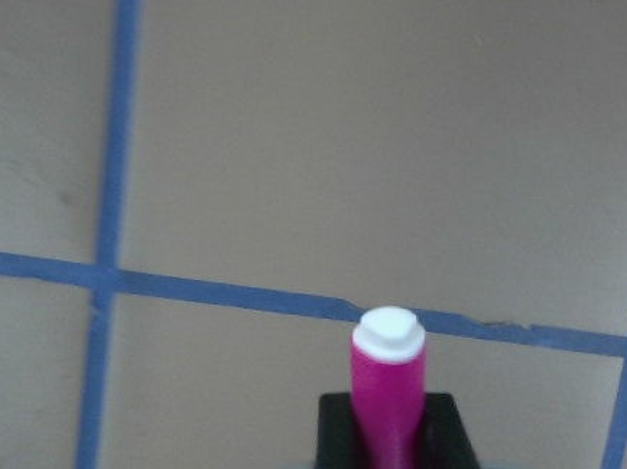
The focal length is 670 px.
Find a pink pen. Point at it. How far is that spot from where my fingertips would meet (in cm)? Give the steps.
Where the fingertips would meet: pixel (385, 435), depth: about 16.0 cm
Pink pen: pixel (386, 355), depth: about 13.2 cm
Forward = object depth - fingertip depth = 13.2 - 16.0 = -2.8 cm
Right of the fingertips: about -0.2 cm
Down from the fingertips: about -2.6 cm
Straight-line distance = sqrt(forward^2 + right^2 + down^2) = sqrt((-2.8)^2 + (-0.2)^2 + (-2.6)^2) = 3.8 cm
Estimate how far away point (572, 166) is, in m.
0.292
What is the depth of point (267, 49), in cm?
27.6
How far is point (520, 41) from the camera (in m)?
0.282
